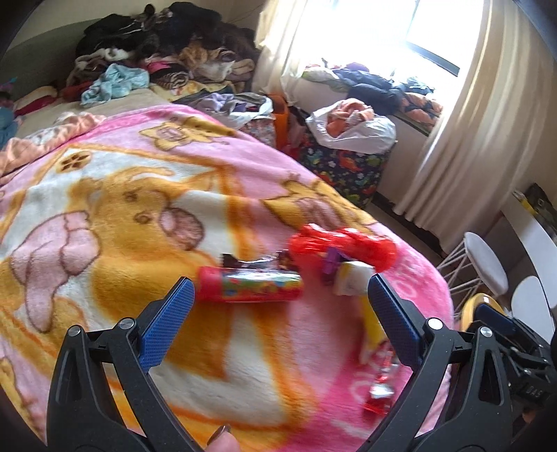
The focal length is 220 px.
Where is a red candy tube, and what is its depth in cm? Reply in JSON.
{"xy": [217, 284], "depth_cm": 15.5}
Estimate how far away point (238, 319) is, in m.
0.17
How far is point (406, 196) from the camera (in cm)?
115.0
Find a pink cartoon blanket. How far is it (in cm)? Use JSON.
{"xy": [120, 211], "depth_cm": 22.1}
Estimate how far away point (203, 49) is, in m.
1.02
